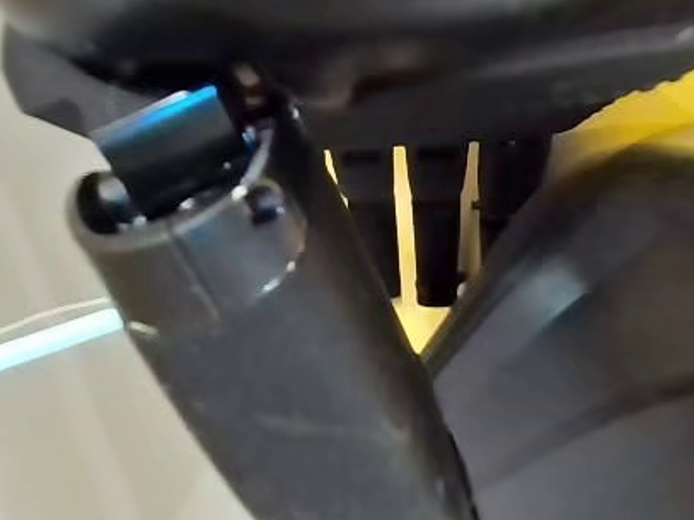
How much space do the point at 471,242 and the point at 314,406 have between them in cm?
9.8

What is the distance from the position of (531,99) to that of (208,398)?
0.168ft

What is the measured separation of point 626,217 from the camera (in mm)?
115

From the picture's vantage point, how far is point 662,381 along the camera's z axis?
13.2 cm

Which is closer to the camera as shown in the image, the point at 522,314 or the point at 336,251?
the point at 336,251

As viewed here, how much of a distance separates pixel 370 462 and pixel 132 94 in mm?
50

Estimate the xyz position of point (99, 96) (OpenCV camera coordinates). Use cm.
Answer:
(-2.5, -1.7, 5.5)

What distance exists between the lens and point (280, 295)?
0.06 metres

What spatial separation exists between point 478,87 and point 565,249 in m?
0.08

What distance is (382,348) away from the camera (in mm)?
61

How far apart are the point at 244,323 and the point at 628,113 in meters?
0.11

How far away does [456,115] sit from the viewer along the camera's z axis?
65 mm

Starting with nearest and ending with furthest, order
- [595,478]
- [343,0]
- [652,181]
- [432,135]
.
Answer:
[343,0]
[432,135]
[652,181]
[595,478]

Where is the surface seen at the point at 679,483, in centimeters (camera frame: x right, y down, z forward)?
(9.4, 6.3, 13.8)

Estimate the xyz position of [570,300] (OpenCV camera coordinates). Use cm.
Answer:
(5.9, 1.1, 13.2)

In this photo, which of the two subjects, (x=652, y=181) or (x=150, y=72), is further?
(x=652, y=181)

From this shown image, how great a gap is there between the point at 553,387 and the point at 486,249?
0.156 feet

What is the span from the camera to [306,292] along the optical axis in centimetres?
5.6

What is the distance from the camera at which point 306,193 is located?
5.6 cm

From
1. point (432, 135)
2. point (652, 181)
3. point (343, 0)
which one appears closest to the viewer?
point (343, 0)

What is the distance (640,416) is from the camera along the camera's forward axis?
140 millimetres

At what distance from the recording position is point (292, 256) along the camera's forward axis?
0.180 feet

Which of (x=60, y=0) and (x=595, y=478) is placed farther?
(x=595, y=478)
